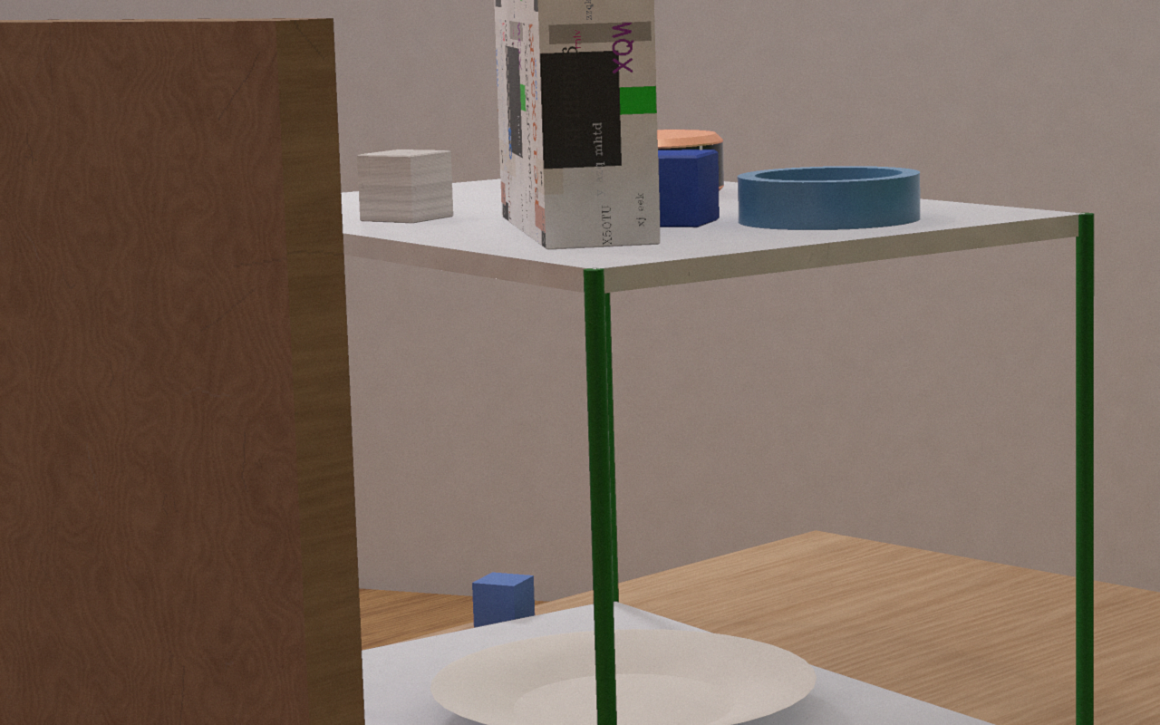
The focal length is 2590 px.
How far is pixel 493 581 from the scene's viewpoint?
5.627 feet

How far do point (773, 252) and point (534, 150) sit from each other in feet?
0.434

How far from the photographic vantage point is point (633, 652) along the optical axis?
1.559 meters

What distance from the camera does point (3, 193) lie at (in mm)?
806

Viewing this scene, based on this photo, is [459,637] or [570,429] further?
[570,429]

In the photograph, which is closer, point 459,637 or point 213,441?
point 213,441

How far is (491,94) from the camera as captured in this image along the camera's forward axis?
4353 mm

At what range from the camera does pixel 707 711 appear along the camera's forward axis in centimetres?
145.9

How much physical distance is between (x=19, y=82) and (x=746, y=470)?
3.537 m

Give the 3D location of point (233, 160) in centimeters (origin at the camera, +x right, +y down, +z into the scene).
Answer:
(-9.6, -5.6, 71.8)

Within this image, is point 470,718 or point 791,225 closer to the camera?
point 791,225

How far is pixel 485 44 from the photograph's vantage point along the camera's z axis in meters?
4.343

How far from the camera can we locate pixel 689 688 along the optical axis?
1.507m

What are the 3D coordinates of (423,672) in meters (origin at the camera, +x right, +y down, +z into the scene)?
(-0.095, 0.189, 1.571)

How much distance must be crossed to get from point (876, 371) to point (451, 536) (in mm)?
830

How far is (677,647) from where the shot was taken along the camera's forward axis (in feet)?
5.117

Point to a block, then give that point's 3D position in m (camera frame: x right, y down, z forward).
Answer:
(405,186), at (-0.093, -0.094, 1.383)

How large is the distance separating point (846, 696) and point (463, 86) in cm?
297.0
